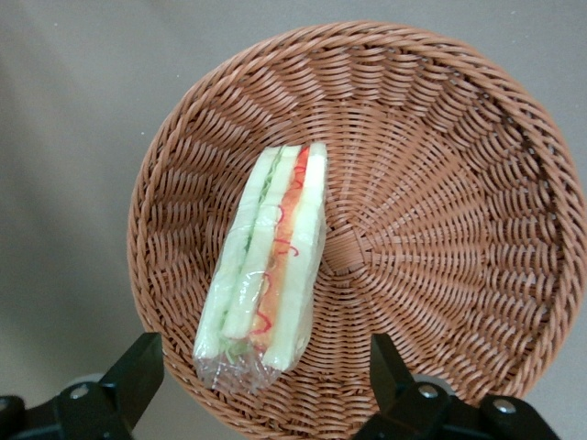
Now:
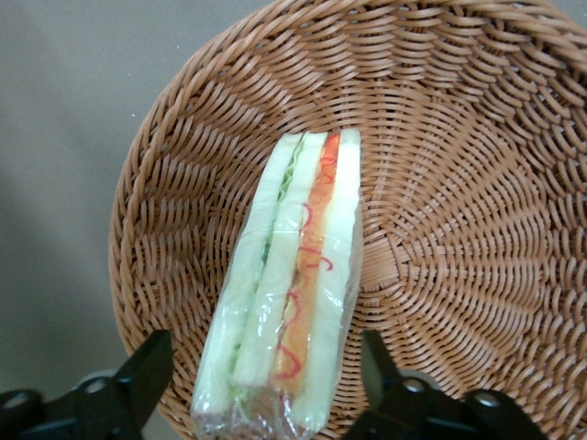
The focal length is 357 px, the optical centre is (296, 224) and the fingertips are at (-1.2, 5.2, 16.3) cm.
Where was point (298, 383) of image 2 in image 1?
[268, 336]
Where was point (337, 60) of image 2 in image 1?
[307, 86]
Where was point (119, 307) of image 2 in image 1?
[137, 290]
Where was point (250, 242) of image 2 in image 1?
[236, 236]
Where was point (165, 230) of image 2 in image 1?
[171, 228]
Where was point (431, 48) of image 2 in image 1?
[381, 76]
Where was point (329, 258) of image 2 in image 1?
[296, 247]
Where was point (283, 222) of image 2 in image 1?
[261, 220]
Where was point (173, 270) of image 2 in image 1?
[179, 261]
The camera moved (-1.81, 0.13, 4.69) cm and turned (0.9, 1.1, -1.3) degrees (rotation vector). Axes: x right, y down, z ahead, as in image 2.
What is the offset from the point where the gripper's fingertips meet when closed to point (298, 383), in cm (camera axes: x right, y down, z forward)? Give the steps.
Same point in image 1: (268, 336)
Lens distortion: small
Corrected for the turn = (268, 336) rotated by (-0.9, -1.1, 1.3) degrees = (258, 342)
Parallax in y = 342 - 383 = -41 px
Pixels from centre = 342 - 224 = 118 px
Depth = (focal length · move down - pixels from centre · move ahead) / parallax = (357 · 0.13 - 118 · 4.69) / (-41) = (46.41 - 553.42) / (-41) = -507.01 / (-41) = 12.4 cm
Right of the camera = (x - centre x) · depth / focal length = (298 - 296) · 12.4 / 357 = 0.1 cm
Down from the camera = (y - centre y) · depth / focal length = (383 - 224) · 12.4 / 357 = 5.5 cm
From the fingertips = (right, down, depth) - fingertips = (0.1, 5.5, 12.4) - (-1.2, 5.2, 16.3) = (1.3, 0.3, -3.9) cm
Between the fingers? maybe
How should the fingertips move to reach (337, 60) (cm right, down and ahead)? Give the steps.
Same point in image 1: (307, 86)
Lens distortion: small
Corrected for the turn = (307, 86) rotated by (-0.9, -1.1, 1.3) degrees = (303, 93)
Parallax in x = 303 - 337 = -34 px
Pixels from centre = 303 - 296 = 7 px
Depth = (focal length · move right - pixels from centre · move ahead) / parallax = (357 · (-1.81) - 7 · 4.69) / (-34) = (-646.17 - 32.83) / (-34) = -679 / (-34) = 20.0 cm
Right of the camera ≈ 2.4 cm
Down from the camera ≈ -9.3 cm
From the fingertips = (right, down, depth) - fingertips = (2.4, -9.3, 20.0) - (-1.2, 5.2, 16.3) = (3.6, -14.5, 3.7) cm
Between the fingers? no
